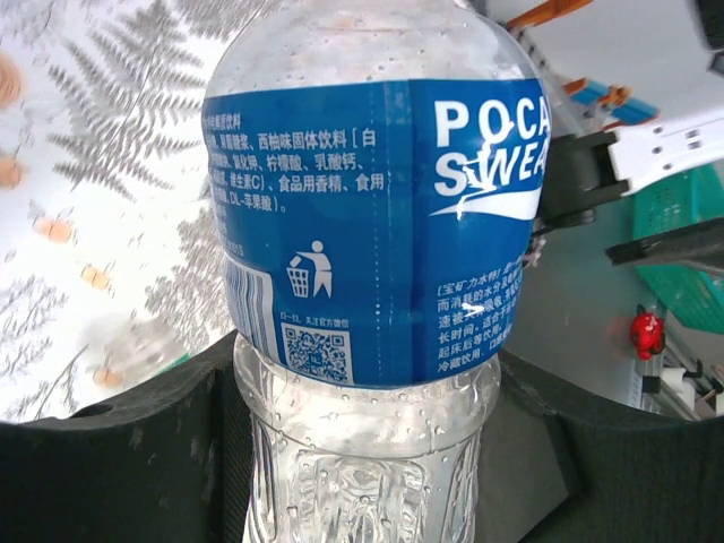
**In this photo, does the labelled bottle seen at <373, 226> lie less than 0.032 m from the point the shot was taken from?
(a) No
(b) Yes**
a

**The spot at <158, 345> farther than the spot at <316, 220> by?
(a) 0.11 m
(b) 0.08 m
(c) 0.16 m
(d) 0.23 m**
d

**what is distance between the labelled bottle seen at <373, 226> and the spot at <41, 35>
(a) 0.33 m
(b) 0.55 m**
a

